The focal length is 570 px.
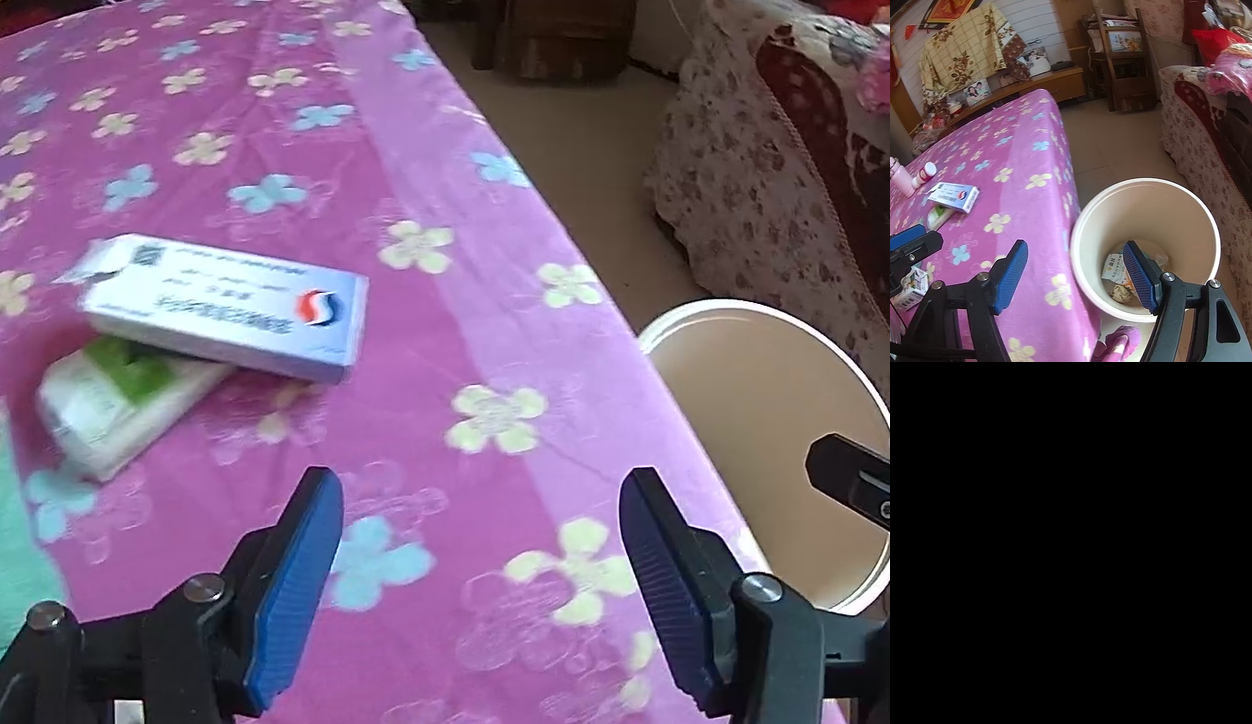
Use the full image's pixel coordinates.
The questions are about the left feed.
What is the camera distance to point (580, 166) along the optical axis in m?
1.115

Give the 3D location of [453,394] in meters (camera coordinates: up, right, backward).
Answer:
(-0.014, 0.004, -0.241)

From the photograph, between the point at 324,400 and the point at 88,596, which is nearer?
the point at 88,596

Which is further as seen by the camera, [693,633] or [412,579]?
[412,579]

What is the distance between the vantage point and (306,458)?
217mm

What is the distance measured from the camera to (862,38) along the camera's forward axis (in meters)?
0.519

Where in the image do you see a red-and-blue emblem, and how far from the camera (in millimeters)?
(318, 308), 221 millimeters

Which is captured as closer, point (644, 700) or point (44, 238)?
point (644, 700)

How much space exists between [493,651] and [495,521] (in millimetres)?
50

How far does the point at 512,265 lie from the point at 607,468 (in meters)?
0.120

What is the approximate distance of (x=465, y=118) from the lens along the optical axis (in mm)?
376

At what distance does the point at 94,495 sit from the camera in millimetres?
193

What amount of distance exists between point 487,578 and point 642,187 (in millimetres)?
1081

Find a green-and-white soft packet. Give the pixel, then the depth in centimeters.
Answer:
(126, 398), 20.4 centimeters

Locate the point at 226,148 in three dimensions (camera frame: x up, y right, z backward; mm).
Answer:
(136, -144, -330)

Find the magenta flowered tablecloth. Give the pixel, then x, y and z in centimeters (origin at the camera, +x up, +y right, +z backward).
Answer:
[259, 135], at (14.8, -12.6, -34.1)

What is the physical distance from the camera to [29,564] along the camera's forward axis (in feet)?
0.487

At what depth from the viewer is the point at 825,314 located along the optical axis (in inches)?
24.87

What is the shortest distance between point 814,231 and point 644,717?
68.2 cm

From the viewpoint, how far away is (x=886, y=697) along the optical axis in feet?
0.161
